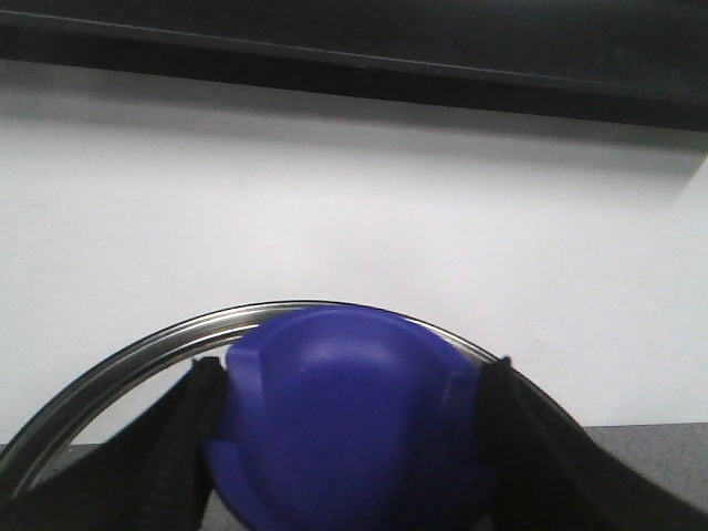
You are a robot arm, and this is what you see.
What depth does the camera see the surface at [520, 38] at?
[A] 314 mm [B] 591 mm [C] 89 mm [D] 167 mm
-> [A] 314 mm
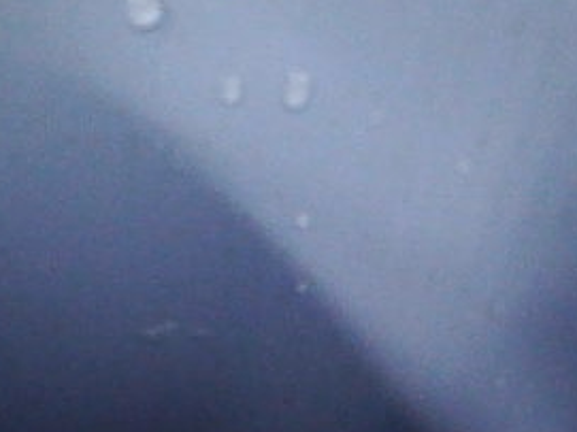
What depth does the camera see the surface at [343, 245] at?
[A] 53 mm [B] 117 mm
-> [B] 117 mm
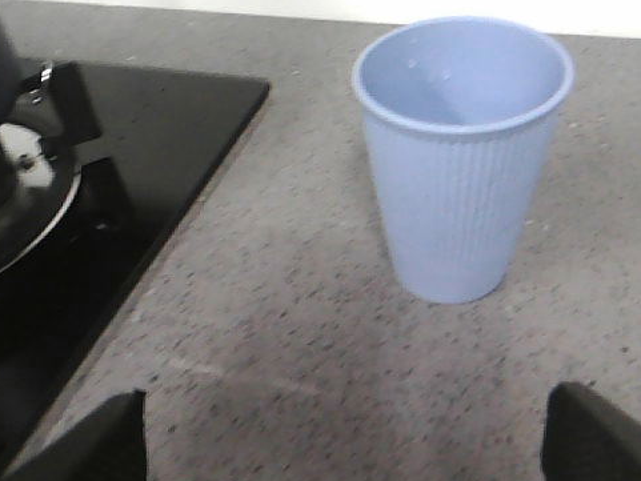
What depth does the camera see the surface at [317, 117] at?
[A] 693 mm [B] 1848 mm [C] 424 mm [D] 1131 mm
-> [C] 424 mm
